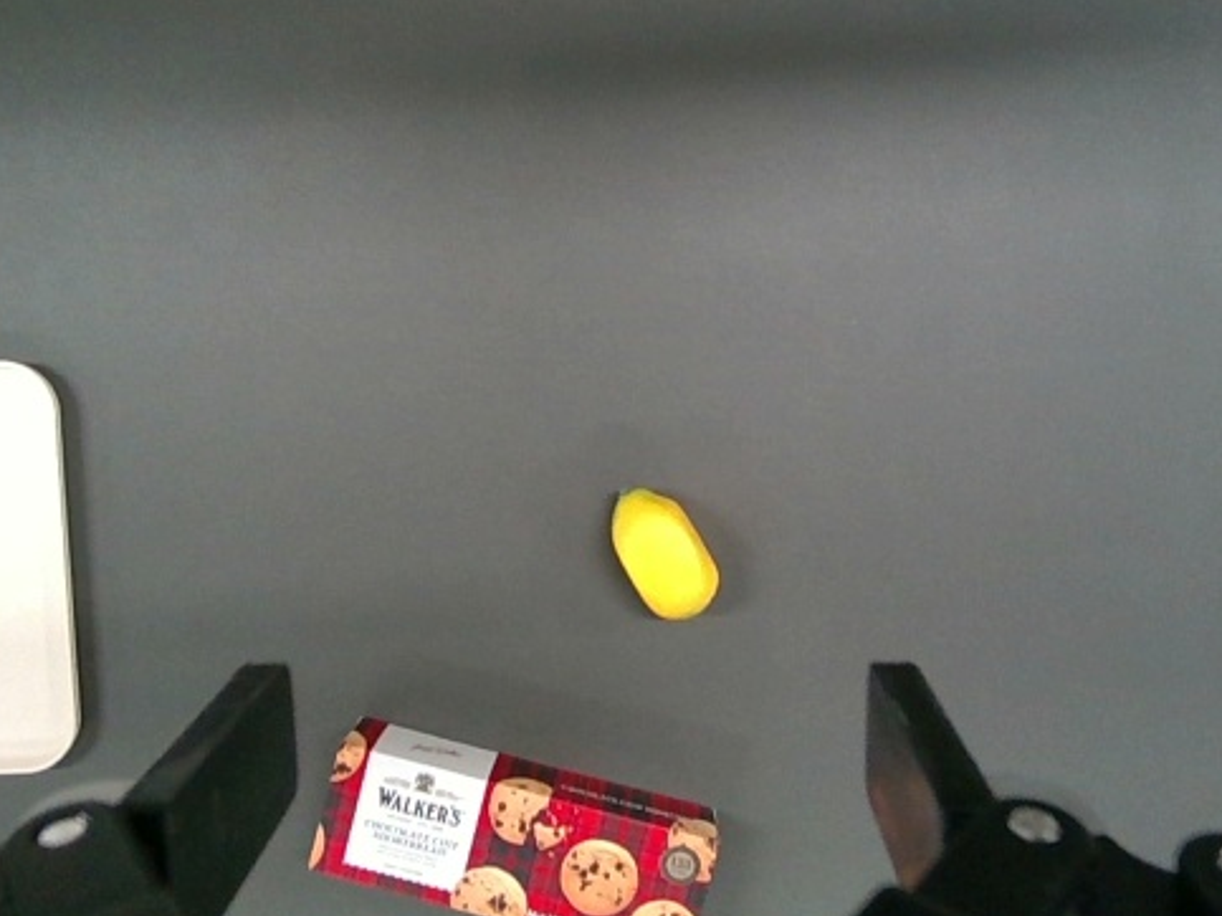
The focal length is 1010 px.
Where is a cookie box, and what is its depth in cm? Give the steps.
Position in the image: (487, 836)
Edges: (331, 792), (705, 891)
Span in pixels = sqrt((705 - 331)**2 + (891 - 792)**2) = 387 px
Actual span ~ 21.5 cm
Distance from the camera = focal length * actual span / span in pixels = 1010 * 21.5 / 387 = 56.1 cm
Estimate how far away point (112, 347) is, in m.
0.626
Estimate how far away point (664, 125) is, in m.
0.601
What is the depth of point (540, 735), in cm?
61.4
